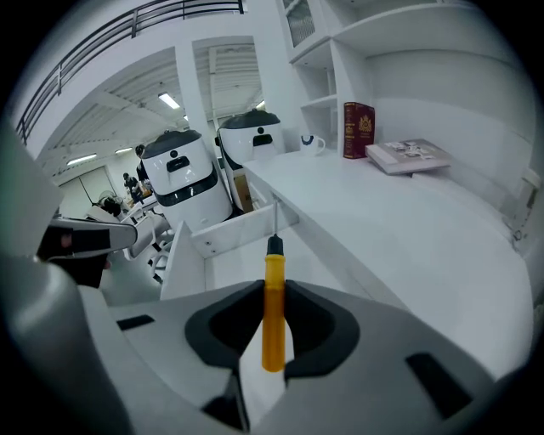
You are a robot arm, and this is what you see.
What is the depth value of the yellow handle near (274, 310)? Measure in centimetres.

9.4 cm

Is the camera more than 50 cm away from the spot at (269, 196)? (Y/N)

N

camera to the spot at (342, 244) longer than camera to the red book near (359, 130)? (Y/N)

N

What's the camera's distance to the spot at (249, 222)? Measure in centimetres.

31.5 cm

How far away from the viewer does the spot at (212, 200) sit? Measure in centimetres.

107.2 cm

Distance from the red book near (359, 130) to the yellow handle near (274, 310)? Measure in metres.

0.623 m

